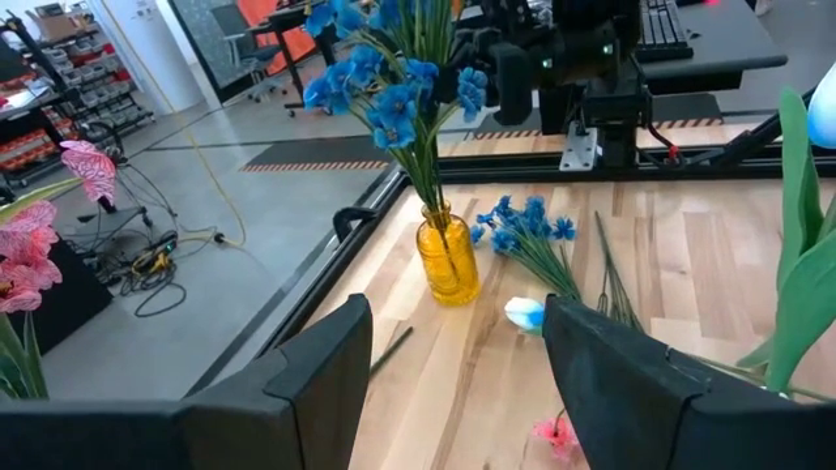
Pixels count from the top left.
**Cutting a strip off one side of this photo to lose the yellow vase at 442,236 but keep the leaf at 802,209, which side should I cut, right or left?**
Left.

**With respect to the leaf at 802,209, does a rightward slide of the gripper in the camera image move it away from it or toward it?**
Toward it.

